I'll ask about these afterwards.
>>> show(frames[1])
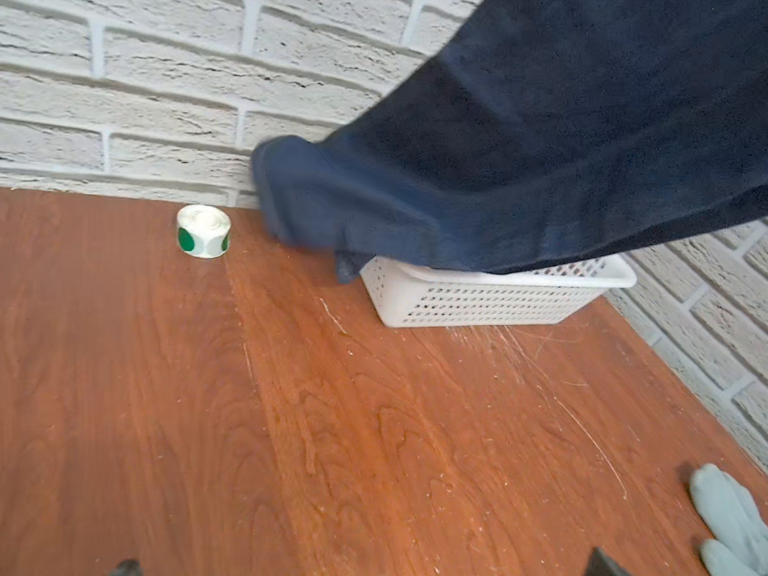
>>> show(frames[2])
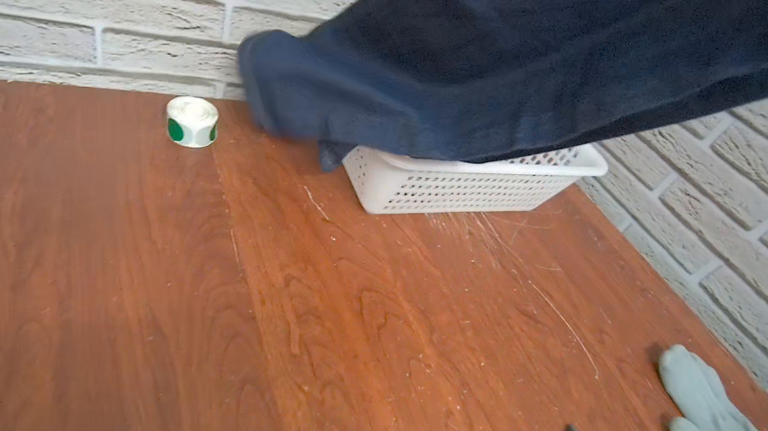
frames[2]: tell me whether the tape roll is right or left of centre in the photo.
left
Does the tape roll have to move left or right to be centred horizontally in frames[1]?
right
